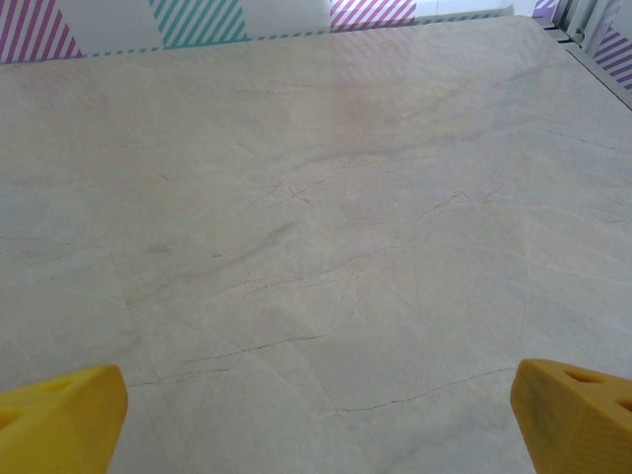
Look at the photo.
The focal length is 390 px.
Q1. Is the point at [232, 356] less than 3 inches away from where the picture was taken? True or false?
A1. False.

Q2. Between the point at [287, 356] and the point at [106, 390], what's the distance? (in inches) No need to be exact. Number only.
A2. 4

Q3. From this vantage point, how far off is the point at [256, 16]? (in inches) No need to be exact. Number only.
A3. 15

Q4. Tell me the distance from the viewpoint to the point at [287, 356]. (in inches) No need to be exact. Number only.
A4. 7

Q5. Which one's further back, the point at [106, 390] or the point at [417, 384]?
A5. point at [417, 384]

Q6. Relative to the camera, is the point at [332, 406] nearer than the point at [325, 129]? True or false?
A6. True.

